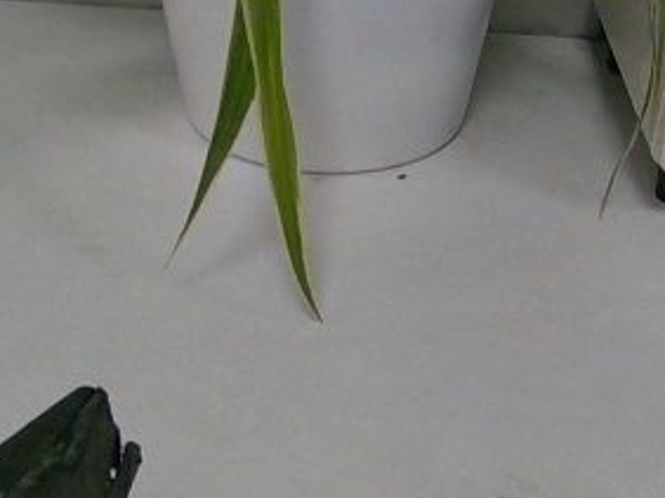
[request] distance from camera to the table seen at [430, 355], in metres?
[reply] 0.322 m, roughly.
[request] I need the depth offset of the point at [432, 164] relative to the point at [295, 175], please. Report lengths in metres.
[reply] The point at [432, 164] sits 0.139 m further back.
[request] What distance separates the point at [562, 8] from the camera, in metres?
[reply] 0.539 m from the camera.
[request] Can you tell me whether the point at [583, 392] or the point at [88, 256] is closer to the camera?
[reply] The point at [583, 392] is the nearer one.
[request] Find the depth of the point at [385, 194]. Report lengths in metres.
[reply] It's roughly 0.413 m from the lens.
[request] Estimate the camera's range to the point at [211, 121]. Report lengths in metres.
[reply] 0.432 m or so.
